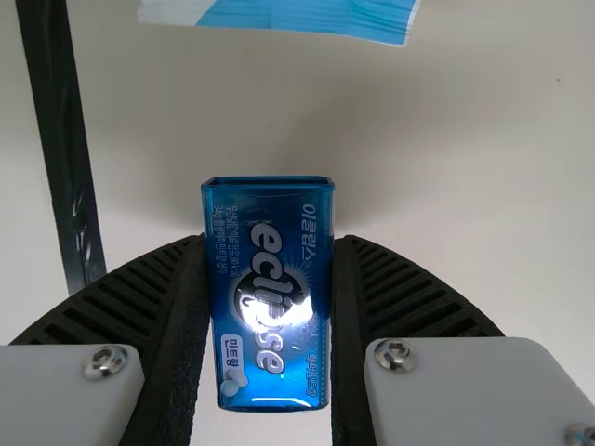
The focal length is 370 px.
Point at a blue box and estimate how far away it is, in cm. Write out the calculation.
Pixel: (271, 325)
Edges: (267, 177), (267, 412)
Size in the image = 412 - 177 = 235 px
True size ≈ 7.4 cm
Depth = focal length * true size / size in the image = 370 * 7.4 / 235 = 11.7 cm
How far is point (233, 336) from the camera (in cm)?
11.2
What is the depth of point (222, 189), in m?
0.103
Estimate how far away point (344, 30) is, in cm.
13.8
